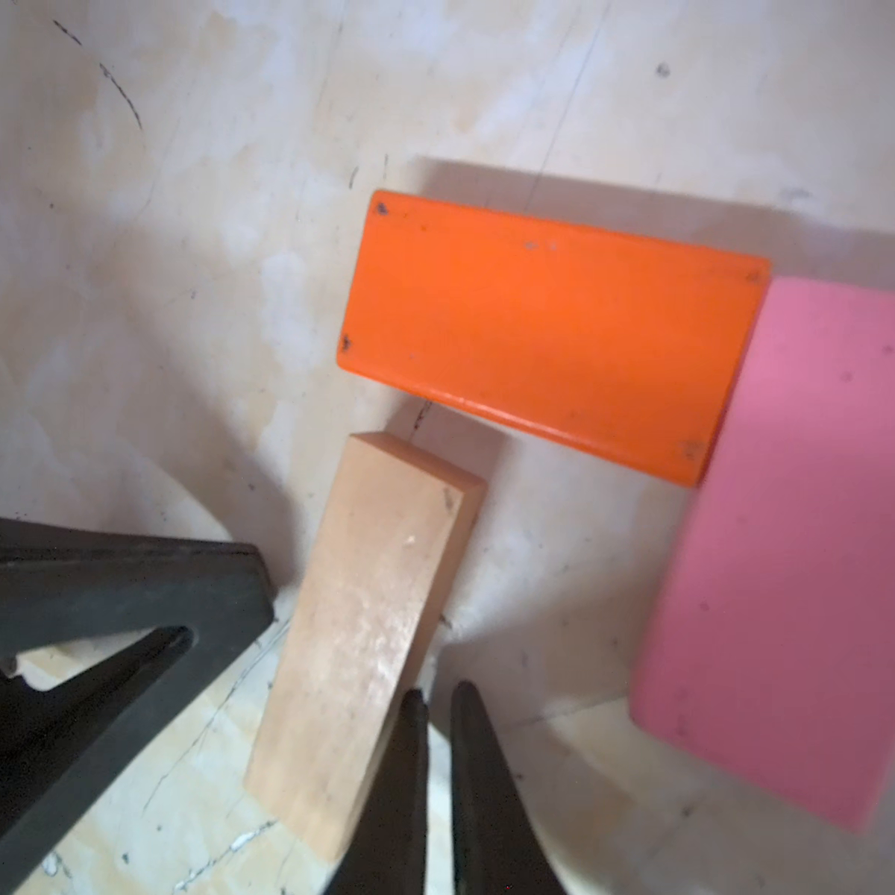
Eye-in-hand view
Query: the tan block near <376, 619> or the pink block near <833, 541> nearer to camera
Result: pink block
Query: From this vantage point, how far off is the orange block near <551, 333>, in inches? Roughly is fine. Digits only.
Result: 3
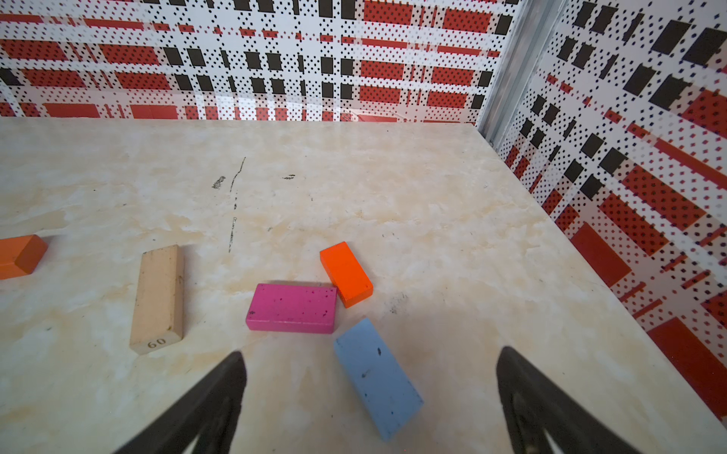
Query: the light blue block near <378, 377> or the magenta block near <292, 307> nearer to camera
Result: light blue block
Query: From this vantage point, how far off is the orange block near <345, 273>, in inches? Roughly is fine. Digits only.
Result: 8
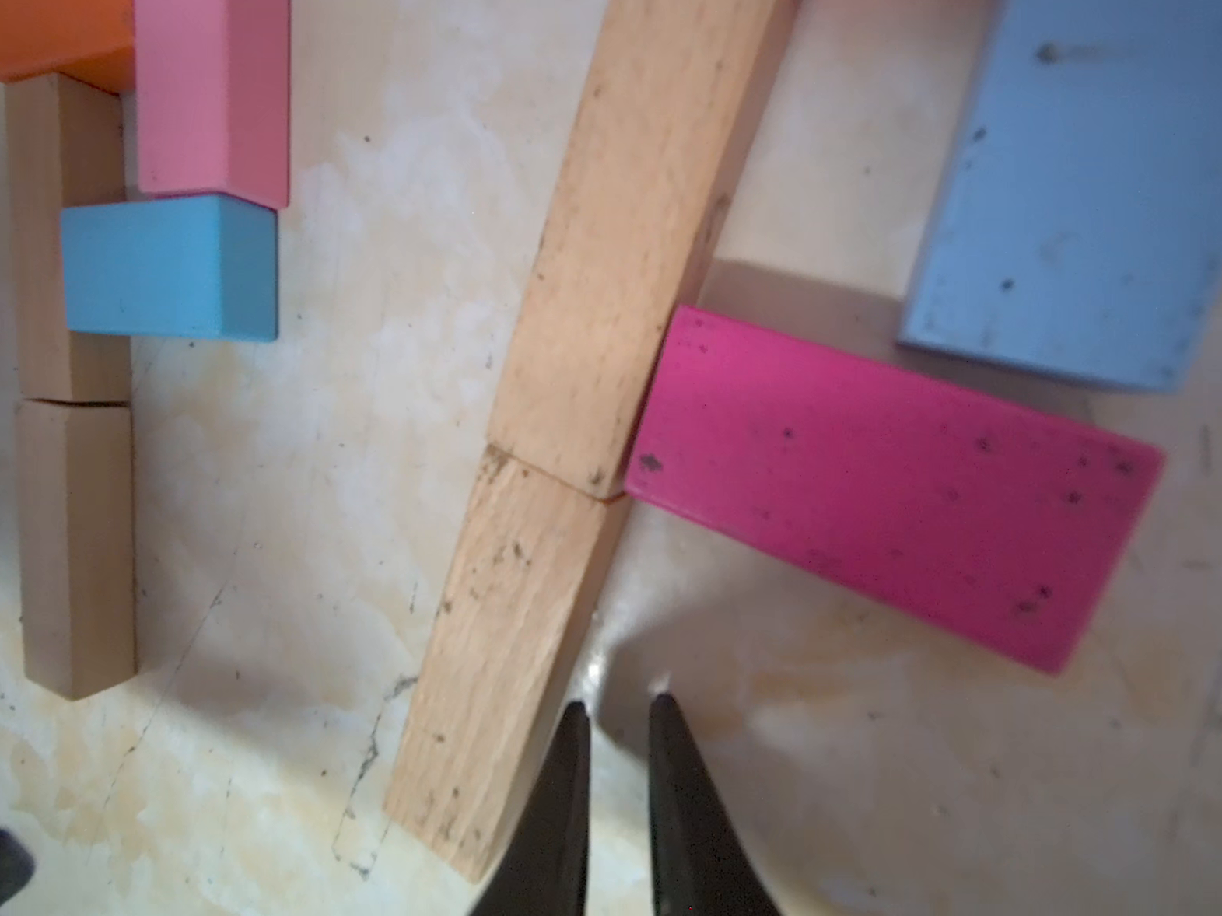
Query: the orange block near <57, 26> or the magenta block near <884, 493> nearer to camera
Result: magenta block
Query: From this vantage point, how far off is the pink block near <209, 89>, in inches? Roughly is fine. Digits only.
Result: 4
